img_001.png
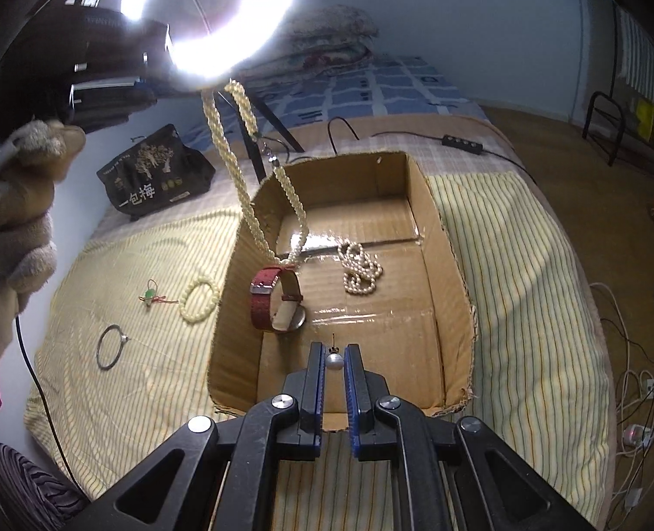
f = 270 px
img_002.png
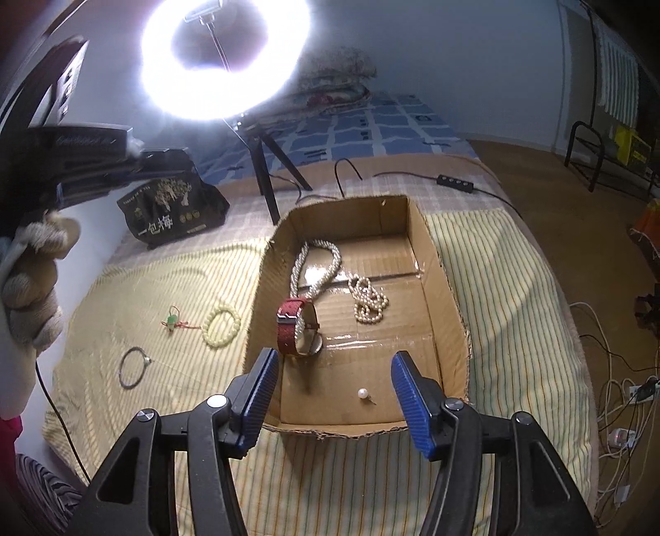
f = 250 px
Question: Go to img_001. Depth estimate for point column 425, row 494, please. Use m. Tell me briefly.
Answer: 0.036 meters or so.

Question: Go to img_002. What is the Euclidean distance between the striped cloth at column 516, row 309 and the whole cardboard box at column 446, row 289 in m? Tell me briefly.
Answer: Close to 0.111 meters.

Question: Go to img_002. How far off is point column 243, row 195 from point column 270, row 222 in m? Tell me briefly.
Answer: approx 0.158 meters

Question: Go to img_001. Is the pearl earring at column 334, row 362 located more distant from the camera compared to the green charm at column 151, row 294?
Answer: no

